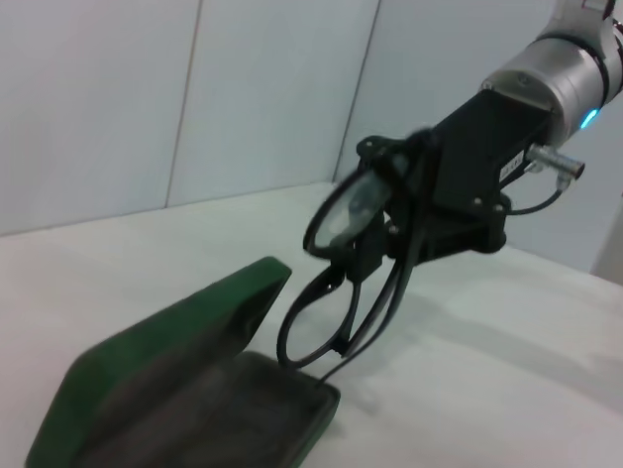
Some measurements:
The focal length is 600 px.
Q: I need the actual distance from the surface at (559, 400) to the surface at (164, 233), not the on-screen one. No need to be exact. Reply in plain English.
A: Roughly 14 in in a straight line.
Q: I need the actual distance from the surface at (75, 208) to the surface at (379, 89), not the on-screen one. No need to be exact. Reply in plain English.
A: Roughly 21 in in a straight line.
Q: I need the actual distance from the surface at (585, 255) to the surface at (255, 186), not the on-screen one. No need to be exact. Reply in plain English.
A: Roughly 17 in in a straight line.
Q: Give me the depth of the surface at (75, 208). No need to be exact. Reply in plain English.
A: Close to 20 in.
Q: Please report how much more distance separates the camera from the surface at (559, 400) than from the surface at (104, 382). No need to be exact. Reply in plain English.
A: That's about 9 in.
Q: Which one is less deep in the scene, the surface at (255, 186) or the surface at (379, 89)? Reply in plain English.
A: The surface at (255, 186) is the nearer one.
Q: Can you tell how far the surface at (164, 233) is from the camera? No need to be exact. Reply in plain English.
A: 22 in, roughly.
